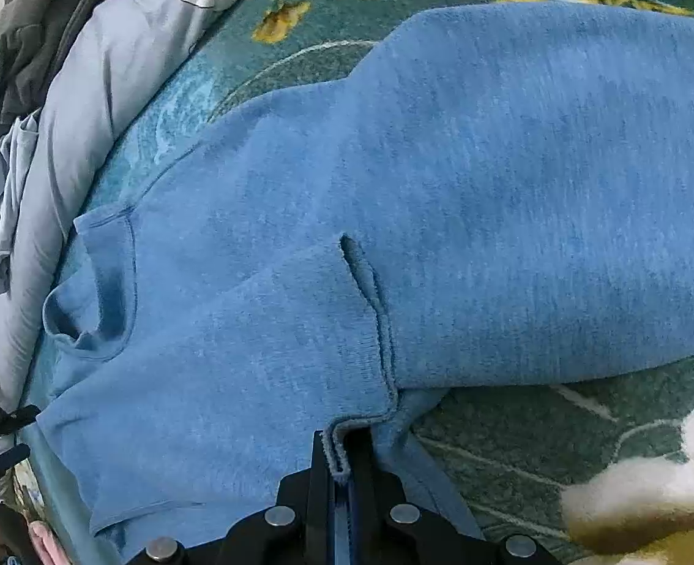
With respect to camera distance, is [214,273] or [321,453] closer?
[321,453]

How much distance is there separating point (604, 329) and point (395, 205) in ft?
0.23

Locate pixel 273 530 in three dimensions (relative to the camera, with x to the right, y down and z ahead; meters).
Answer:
(-0.015, 0.051, 0.065)

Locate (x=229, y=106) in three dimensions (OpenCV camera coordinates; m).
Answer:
(-0.055, -0.087, 0.163)

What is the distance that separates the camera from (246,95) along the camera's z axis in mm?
158

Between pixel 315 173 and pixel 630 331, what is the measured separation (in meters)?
0.11

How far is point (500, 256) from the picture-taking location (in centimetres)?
9.8

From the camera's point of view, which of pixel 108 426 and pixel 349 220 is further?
pixel 108 426

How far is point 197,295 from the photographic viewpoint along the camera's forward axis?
161 mm

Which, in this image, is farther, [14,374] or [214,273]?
[14,374]

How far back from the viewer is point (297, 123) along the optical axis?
13.8 centimetres

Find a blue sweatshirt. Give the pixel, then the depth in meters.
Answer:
[487, 181], 0.098 meters

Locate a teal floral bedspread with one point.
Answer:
[640, 432]

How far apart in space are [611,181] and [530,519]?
0.371 ft

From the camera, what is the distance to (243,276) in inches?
5.84

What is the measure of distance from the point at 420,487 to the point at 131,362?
15.2cm

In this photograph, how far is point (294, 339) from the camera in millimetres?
122

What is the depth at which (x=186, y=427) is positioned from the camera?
155mm

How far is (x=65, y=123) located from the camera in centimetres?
18.8
